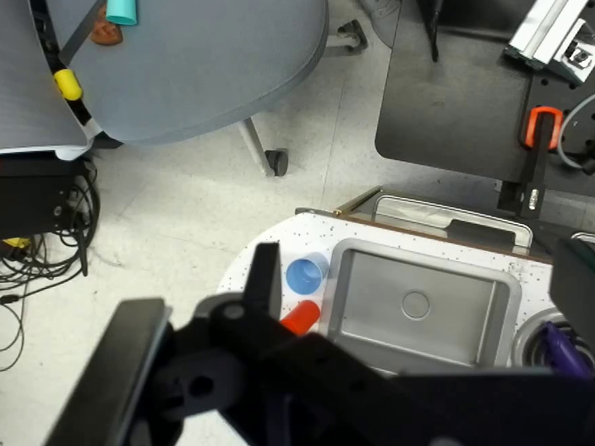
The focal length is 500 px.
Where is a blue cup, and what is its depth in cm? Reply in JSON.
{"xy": [306, 270], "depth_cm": 64.9}
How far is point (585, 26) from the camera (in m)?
0.458
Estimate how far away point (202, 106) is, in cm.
83.8
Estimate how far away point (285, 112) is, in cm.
127.3
